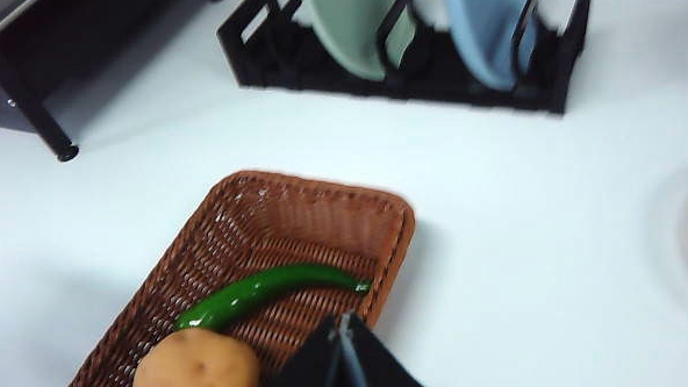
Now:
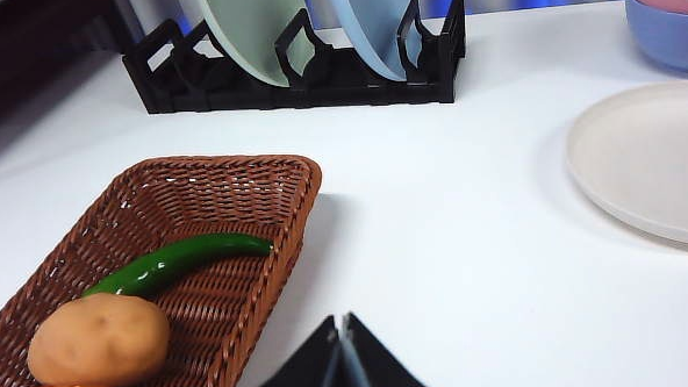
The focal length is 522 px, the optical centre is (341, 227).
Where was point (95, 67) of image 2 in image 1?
[189, 15]
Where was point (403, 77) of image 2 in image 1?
[510, 84]
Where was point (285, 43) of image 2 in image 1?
[384, 32]
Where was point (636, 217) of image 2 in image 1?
out of view
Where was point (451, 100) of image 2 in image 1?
[562, 110]
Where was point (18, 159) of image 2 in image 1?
[115, 125]
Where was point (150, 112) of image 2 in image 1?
[241, 83]
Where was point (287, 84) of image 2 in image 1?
[382, 75]
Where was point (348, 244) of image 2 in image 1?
[433, 283]
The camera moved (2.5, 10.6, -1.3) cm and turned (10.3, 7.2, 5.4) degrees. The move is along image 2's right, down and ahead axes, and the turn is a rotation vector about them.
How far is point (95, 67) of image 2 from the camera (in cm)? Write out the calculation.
In image 1: (189, 15)
Lens distortion: small
With the camera's turn undone = (189, 15) rotated by (-10.3, -7.2, -5.4) degrees = (110, 129)
Shift in y = 129 − 67 = 62 px
Pixels from centre = 129 − 227 = -98 px
Depth = (focal length × move down − pixels from centre × move ahead) / shift = (522 × 10.6 − (-98) × (-1.3)) / 62 = (5533.2 − 127.4) / 62 = 5405.8 / 62 = 87.2 cm
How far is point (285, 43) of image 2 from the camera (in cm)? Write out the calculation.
In image 1: (384, 32)
Lens distortion: small
With the camera's turn undone = (384, 32) rotated by (-10.3, -7.2, -5.4) degrees = (304, 133)
Shift in y = 133 − 43 = 90 px
Pixels from centre = 133 − 227 = -94 px
Depth = (focal length × move down − pixels from centre × move ahead) / shift = (522 × 10.6 − (-94) × (-1.3)) / 90 = (5533.2 − 122.2) / 90 = 5411 / 90 = 60.1 cm
